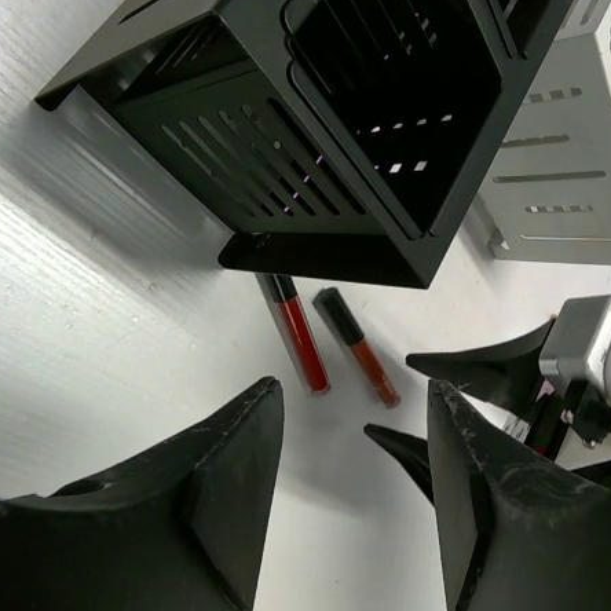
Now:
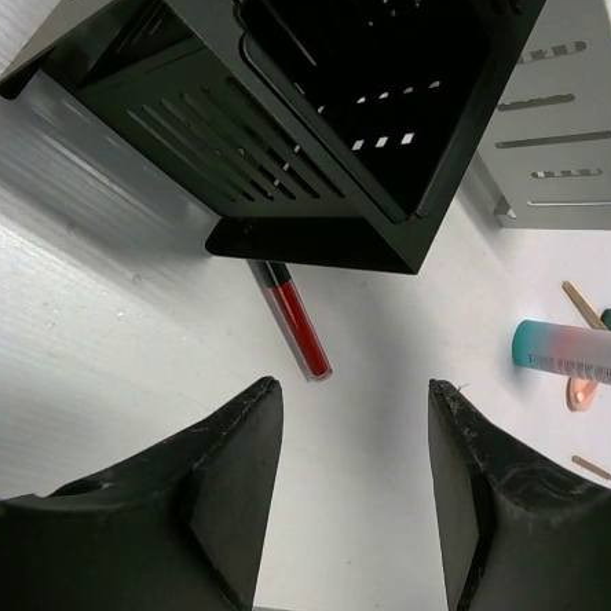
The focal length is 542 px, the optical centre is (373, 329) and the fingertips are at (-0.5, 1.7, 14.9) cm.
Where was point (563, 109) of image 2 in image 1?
[558, 148]
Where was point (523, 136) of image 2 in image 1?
[520, 173]
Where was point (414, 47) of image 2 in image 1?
[429, 83]
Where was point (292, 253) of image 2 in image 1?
[304, 267]
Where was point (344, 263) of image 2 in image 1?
[355, 277]
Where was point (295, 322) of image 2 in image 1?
[298, 336]
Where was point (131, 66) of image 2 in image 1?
[174, 85]
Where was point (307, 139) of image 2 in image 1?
[339, 157]
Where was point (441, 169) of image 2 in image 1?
[453, 192]
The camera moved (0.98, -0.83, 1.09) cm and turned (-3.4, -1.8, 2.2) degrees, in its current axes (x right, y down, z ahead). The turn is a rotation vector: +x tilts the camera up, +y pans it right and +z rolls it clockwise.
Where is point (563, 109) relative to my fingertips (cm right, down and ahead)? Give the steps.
Match in image 1: (558, 148)
Lens distortion: small, but there's too little parallax to triangulate reliably
Depth ≈ 31.5 cm
Right of the camera ≈ 11.2 cm
Down from the camera ≈ -12.9 cm
From the fingertips = (right, down, depth) - fingertips = (11.2, -12.9, 31.5) - (-0.5, 1.7, 14.9) = (11.7, -14.6, 16.6) cm
Between the fingers? no
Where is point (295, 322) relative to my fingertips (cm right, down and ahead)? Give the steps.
Match in image 1: (298, 336)
Lens distortion: small
Without the rotation = (298, 336) rotated by (3.4, 1.8, -2.2) degrees = (315, 306)
Disparity in x = 315 - 295 = 20 px
Pixels from centre = 315 - 373 = -58 px
Depth = (focal length · move right - pixels from centre · move ahead) / disparity = (542 · 0.98 - (-58) · 1.09) / 20 = (531.16 - (-63.22)) / 20 = 594.38 / 20 = 29.7 cm
Right of the camera = (x - centre x) · depth / focal length = (295 - 373) · 29.7 / 542 = -4.3 cm
Down from the camera = (y - centre y) · depth / focal length = (322 - 329) · 29.7 / 542 = -0.4 cm
From the fingertips = (right, down, depth) - fingertips = (-4.3, -0.4, 29.7) - (-0.5, 1.7, 14.9) = (-3.8, -2.1, 14.8) cm
Between the fingers? no
